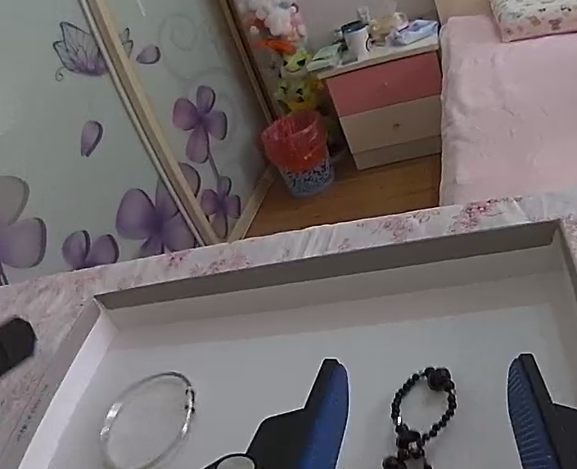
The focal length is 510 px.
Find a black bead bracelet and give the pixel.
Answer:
[418, 437]

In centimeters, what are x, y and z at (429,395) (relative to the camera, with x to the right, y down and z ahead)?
(6.2, 7.4, 21.7)

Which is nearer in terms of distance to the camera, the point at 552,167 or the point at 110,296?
the point at 110,296

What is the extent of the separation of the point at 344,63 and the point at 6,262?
4.523 feet

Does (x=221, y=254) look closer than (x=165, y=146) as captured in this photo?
Yes

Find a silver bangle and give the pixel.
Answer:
(150,422)

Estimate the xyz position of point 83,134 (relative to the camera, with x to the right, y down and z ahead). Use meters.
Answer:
(-0.613, -0.281, 1.373)

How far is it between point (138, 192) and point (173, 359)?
4.340 ft

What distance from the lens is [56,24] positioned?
127.9 cm

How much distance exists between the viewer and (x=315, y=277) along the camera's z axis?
29.5 centimetres

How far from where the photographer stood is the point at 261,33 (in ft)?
6.603

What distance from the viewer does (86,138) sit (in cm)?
138.3

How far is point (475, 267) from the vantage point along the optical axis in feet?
0.838

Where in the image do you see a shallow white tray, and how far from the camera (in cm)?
(119, 306), 36.5 cm

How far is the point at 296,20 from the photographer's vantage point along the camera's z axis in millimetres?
1984

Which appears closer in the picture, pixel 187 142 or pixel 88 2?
pixel 88 2

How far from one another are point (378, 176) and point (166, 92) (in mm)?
889

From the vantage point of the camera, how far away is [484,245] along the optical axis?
251 millimetres

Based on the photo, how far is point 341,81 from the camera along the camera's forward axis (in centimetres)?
188.0

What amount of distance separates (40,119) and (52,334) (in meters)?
1.001
